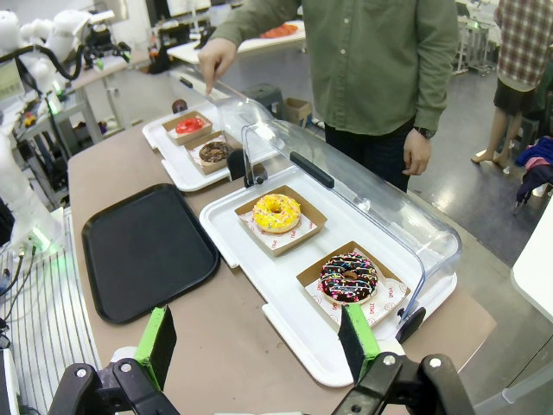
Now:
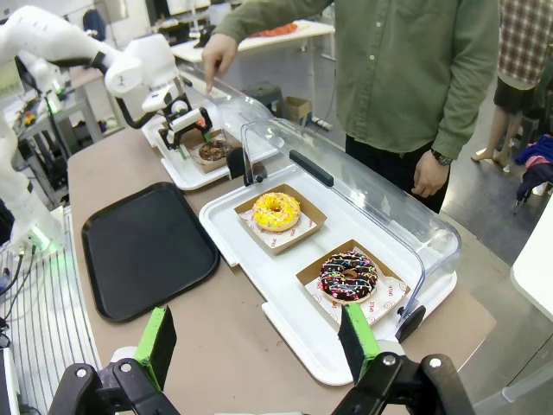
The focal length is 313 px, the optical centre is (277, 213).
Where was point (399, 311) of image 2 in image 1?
[399, 313]
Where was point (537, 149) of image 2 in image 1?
[537, 150]
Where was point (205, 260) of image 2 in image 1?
[205, 262]
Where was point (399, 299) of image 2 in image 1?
[399, 301]
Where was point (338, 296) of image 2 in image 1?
[338, 298]
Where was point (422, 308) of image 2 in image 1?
[423, 309]
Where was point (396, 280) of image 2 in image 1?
[396, 282]
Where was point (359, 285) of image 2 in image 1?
[360, 287]
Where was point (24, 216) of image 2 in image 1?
[24, 217]
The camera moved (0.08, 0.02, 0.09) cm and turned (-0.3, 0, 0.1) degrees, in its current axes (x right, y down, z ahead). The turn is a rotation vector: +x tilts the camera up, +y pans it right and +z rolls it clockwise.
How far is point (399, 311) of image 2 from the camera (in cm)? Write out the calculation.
In image 1: (399, 313)
Lens distortion: too large to triangulate
Estimated depth: about 44.1 cm
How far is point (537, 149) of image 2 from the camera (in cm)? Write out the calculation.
In image 1: (537, 150)
Lens distortion: too large to triangulate
Estimated depth: about 149.8 cm
